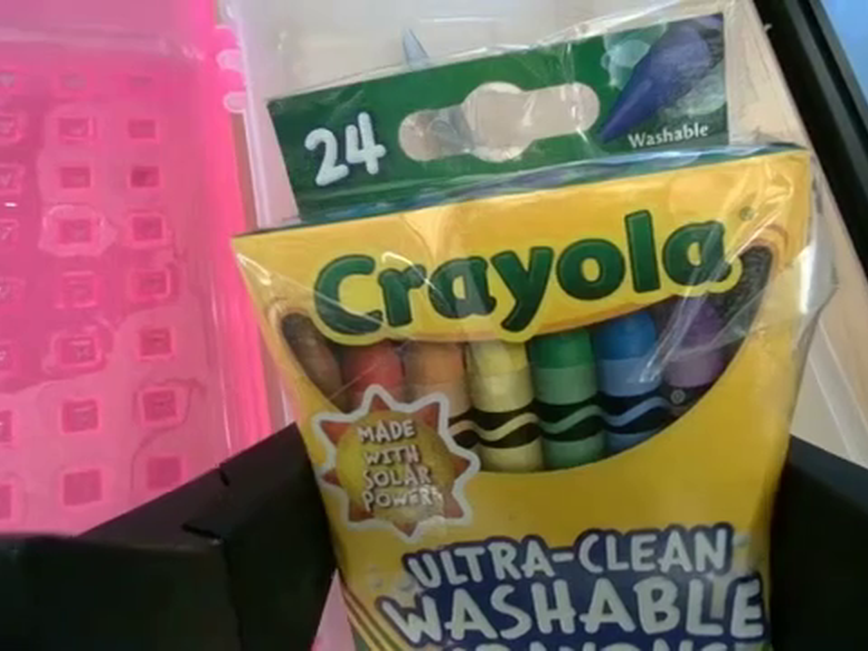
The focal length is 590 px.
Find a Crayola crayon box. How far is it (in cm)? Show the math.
Pixel: (536, 331)
Edge pixels: (296, 415), (795, 396)
Size in pixels = √((795 - 296)² + (415 - 396)²) = 499 px
Real size ≈ 6.4 cm
Distance from the camera = focal length × real size / size in pixels = 590 × 6.4 / 499 = 7.6 cm
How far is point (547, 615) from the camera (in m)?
0.078
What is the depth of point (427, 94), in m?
0.087
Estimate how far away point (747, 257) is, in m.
0.068
